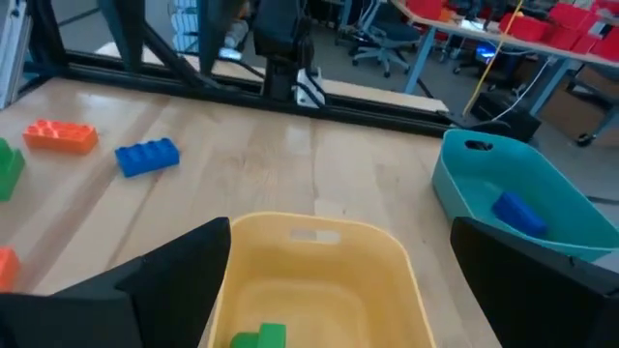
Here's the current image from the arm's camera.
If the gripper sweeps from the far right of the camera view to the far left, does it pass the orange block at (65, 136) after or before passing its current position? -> after
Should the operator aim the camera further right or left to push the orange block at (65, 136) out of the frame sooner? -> right
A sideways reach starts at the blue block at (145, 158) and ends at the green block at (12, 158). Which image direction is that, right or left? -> left
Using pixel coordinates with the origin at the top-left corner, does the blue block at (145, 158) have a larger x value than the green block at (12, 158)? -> yes
